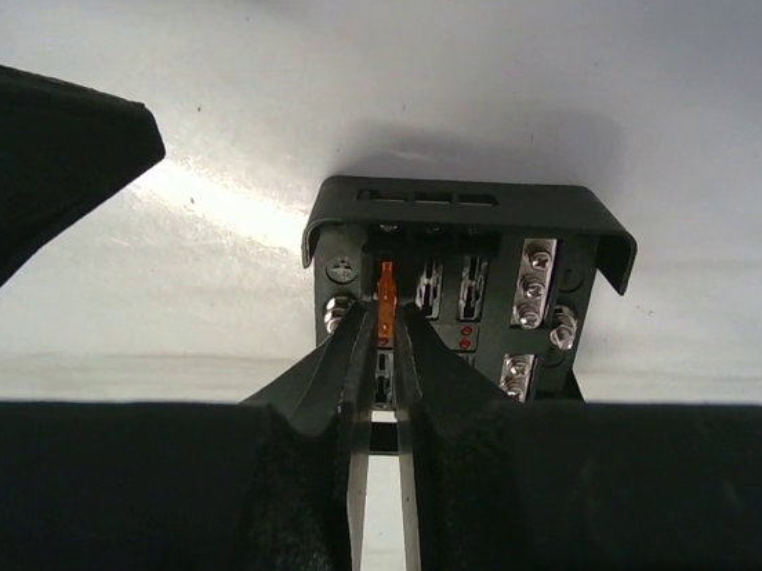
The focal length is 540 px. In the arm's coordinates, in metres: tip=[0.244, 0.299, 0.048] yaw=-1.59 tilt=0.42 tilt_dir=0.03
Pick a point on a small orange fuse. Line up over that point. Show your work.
Small orange fuse: pixel (387, 286)
Spot straight below the gripper: (374, 305)
Error right in the picture ≈ 0.004 m
Error up in the picture ≈ 0.005 m
Picture right, in the arm's axes = (cos(yaw), sin(yaw)) = (cos(-1.59), sin(-1.59)) = (-0.019, -1.000)
Picture up, in the arm's axes = (-sin(yaw), cos(yaw)) = (1.000, -0.019)
Move = error right × picture right + error up × picture up = 0.004 × (-0.019, -1.000) + 0.005 × (1.000, -0.019) = (0.005, -0.004) m
New position = tip + move = (0.244, 0.299) + (0.005, -0.004) = (0.249, 0.295) m
Distance to move = √(0.005² + (-0.004)²) = 0.006 m
Lined up before moving (within 0.02 m)? 0.006 < 0.02, so yes
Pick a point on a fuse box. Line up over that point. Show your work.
Fuse box: pixel (465, 207)
Spot straight below the gripper: (374, 305)
Error right in the picture ≈ 0.026 m
Error up in the picture ≈ 0.025 m
Picture right, in the arm's axes = (cos(yaw), sin(yaw)) = (cos(-1.59), sin(-1.59)) = (-0.019, -1.000)
Picture up, in the arm's axes = (-sin(yaw), cos(yaw)) = (1.000, -0.019)
Move = error right × picture right + error up × picture up = 0.026 × (-0.019, -1.000) + 0.025 × (1.000, -0.019) = (0.025, -0.026) m
New position = tip + move = (0.244, 0.299) + (0.025, -0.026) = (0.269, 0.273) m
Distance to move = √(0.025² + (-0.026)²) = 0.036 m
Lined up before moving (within 0.02 m)? 0.036 ≥ 0.02, so no
